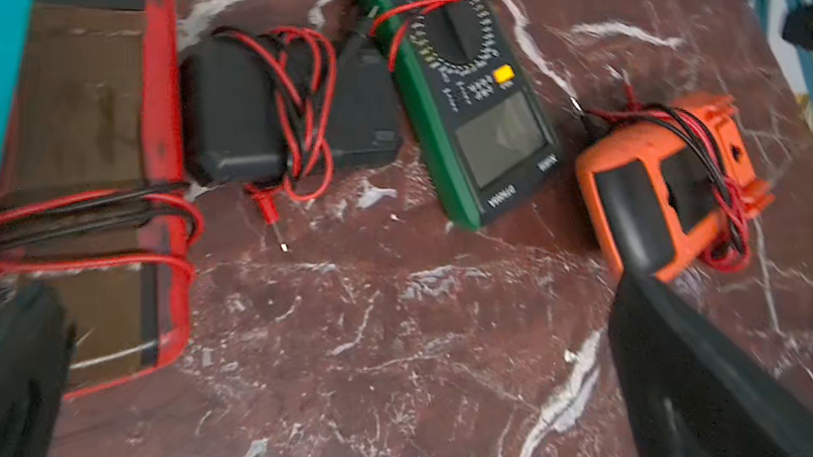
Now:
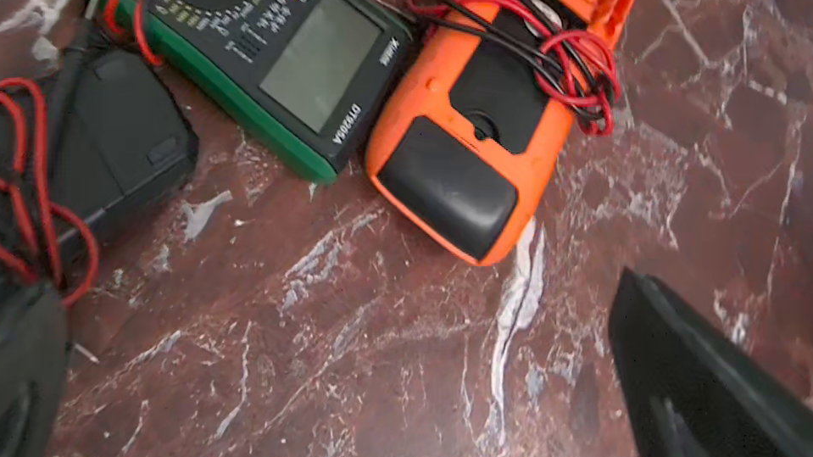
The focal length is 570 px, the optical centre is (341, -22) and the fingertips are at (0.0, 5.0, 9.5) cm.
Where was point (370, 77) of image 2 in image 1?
[528, 172]
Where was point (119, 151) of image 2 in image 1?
[357, 119]
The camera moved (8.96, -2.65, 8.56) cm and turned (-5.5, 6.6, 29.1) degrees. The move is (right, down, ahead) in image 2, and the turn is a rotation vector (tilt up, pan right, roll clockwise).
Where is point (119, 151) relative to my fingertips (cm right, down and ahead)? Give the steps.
Same point in image 1: (357, 119)
Lens distortion: small
Without the rotation = (357, 119) rotated by (5.5, -6.6, -29.1) degrees = (346, 55)
Shift in x = 346 - 119 = 227 px
Pixels from centre = 346 - 341 = 5 px
Depth = (focal length * move right - pixels from centre * move ahead) / shift = (570 * 8.96 - 5 * 8.56) / 227 = (5107.2 - 42.8) / 227 = 5064.4 / 227 = 22.3 cm
Right of the camera ≈ -8.7 cm
Down from the camera ≈ 6.3 cm
From the fingertips = (right, down, depth) - fingertips = (-8.7, 6.3, 22.3) - (0.0, 5.0, 9.5) = (-8.7, 1.3, 12.8) cm
Between the fingers? no
